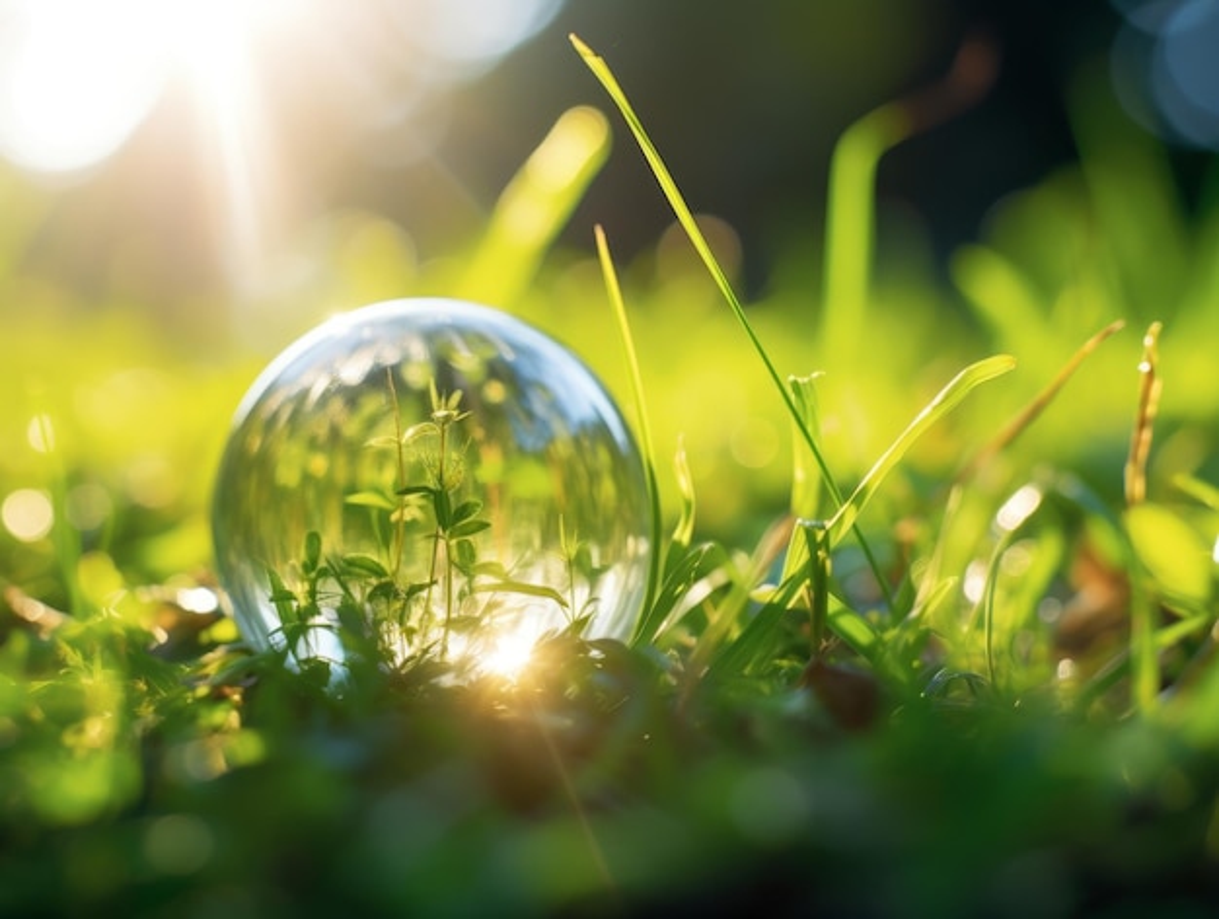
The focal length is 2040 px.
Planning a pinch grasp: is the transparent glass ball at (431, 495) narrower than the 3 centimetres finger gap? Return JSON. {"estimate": false}
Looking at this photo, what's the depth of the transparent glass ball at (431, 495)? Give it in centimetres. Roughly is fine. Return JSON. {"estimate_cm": 29}
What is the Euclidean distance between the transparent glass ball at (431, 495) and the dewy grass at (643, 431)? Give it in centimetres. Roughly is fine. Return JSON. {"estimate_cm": 4}
